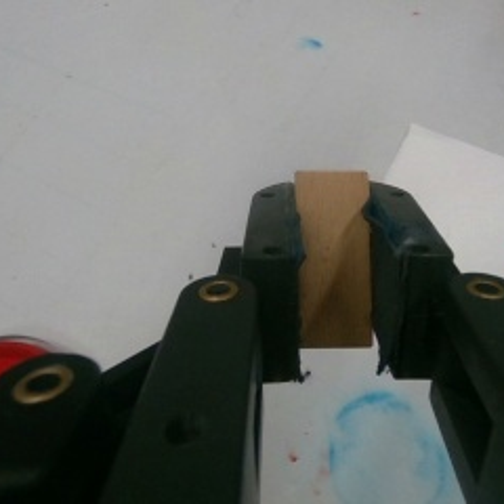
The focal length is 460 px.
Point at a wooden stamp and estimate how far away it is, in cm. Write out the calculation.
Pixel: (334, 259)
Endpoints: (332, 173), (332, 347)
Size in the image = 347 - 173 = 174 px
True size ≈ 4.0 cm
Distance = focal length · true size / size in the image = 460 · 4.0 / 174 = 10.6 cm
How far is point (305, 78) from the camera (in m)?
0.241
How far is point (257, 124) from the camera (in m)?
0.234
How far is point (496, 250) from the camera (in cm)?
20.3
